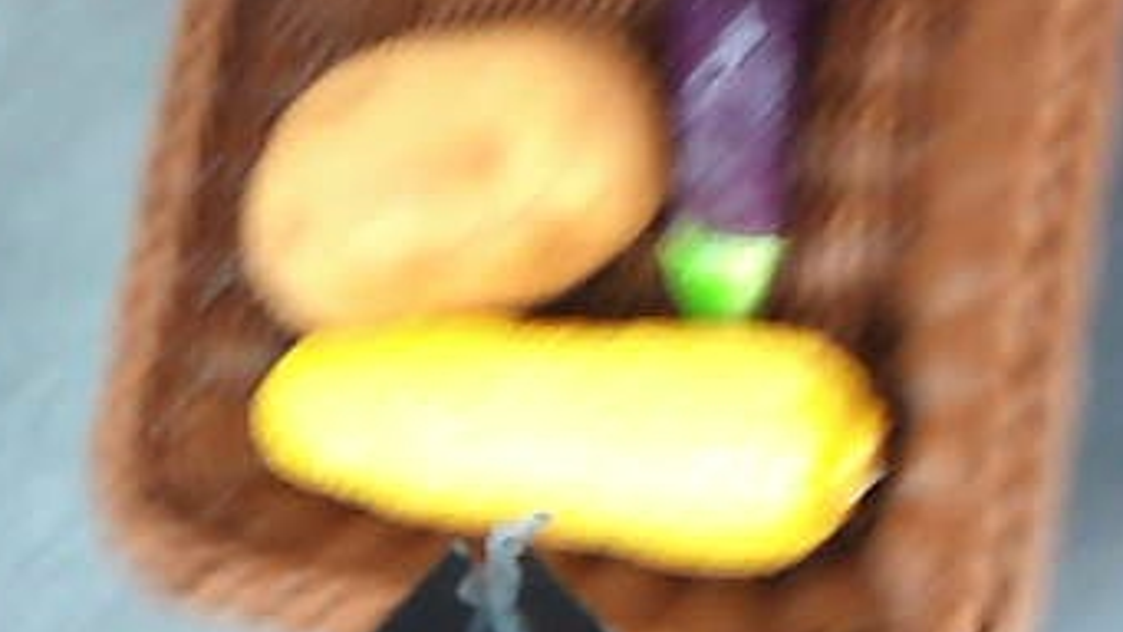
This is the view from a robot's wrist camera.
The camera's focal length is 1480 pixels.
> A vertical partition drawn in the image halfway between the brown potato and the yellow corn cob splits the picture in two. Which part holds the brown potato: right or left?
left
> To crop away whatever lies beyond the yellow corn cob, on the side opposite the brown potato, which edge of the image would you trim, right or left?
right
